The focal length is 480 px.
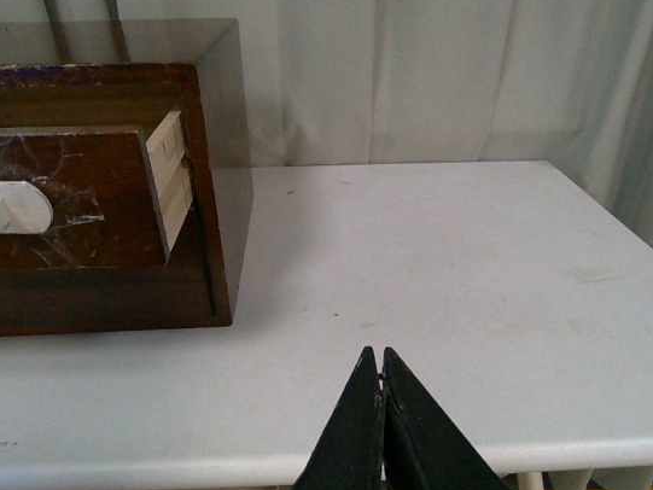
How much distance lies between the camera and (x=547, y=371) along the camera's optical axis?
1.182 ft

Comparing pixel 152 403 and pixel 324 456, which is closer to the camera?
pixel 324 456

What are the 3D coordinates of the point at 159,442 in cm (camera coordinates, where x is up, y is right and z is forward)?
(-12.7, -10.7, 30.6)

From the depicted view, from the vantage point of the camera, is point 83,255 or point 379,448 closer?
point 379,448

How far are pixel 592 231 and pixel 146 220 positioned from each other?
48.6 cm

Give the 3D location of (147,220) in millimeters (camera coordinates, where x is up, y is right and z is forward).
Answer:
(13, -94, 252)

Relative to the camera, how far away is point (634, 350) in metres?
0.376

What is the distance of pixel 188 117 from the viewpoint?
1.000ft

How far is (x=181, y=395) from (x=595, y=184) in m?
0.637

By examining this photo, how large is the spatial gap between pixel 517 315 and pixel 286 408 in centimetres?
21.8

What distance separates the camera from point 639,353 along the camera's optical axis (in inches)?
14.69

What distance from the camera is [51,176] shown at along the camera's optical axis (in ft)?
0.776

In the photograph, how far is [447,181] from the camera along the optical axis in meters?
0.649

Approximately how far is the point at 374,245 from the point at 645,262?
10.76 inches

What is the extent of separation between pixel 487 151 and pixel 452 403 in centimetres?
45.7

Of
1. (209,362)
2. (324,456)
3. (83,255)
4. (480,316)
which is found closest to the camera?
(324,456)

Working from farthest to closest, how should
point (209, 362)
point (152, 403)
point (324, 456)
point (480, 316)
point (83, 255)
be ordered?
point (480, 316)
point (209, 362)
point (152, 403)
point (83, 255)
point (324, 456)

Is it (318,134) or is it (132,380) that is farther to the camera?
(318,134)

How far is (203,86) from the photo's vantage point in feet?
1.015

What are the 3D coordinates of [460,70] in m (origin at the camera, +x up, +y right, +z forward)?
(0.224, 0.172, 0.617)

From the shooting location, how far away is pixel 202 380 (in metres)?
0.352

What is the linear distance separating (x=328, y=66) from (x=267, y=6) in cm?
10.1

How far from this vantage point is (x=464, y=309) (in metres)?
0.424
